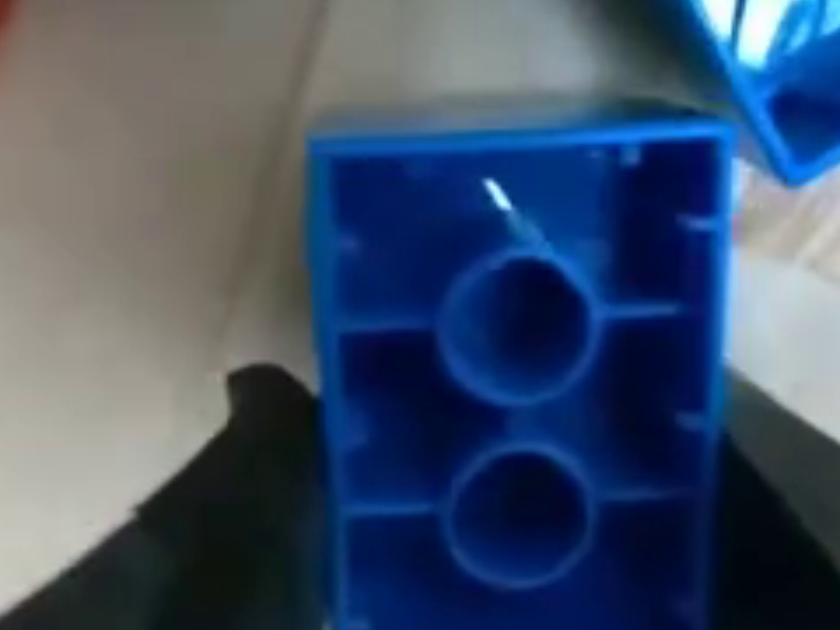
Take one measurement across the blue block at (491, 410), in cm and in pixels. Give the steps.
Real size ≈ 2.9 cm
Endpoints: (328, 419), (720, 399)
Apparent size = √((720 - 328)² + (419 - 399)²) = 393 px
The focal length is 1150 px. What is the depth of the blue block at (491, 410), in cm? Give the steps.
Distance from the camera = focal length × real size / apparent size = 1150 × 2.9 / 393 = 8.5 cm
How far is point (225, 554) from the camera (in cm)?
7.1
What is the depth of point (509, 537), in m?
0.09
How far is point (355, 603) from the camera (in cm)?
9.1
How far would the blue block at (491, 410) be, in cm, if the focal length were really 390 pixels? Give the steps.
Distance from the camera = focal length × real size / apparent size = 390 × 2.9 / 393 = 2.9 cm
